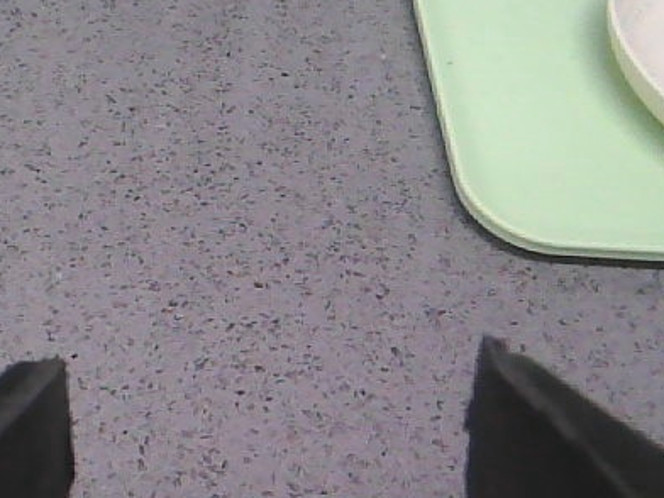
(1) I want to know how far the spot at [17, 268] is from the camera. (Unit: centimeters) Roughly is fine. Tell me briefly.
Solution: The distance between the lens and the spot at [17, 268] is 28 cm.
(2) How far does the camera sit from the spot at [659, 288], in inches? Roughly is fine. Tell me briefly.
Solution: The camera is separated from the spot at [659, 288] by 13 in.
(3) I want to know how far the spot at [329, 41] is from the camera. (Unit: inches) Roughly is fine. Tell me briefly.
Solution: Seen from the camera, the spot at [329, 41] lies at a depth of 16 in.
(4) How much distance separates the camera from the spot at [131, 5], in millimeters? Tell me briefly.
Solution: Seen from the camera, the spot at [131, 5] lies at a depth of 384 mm.
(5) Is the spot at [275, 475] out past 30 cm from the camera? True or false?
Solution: False.
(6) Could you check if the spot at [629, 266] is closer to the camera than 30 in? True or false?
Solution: True.
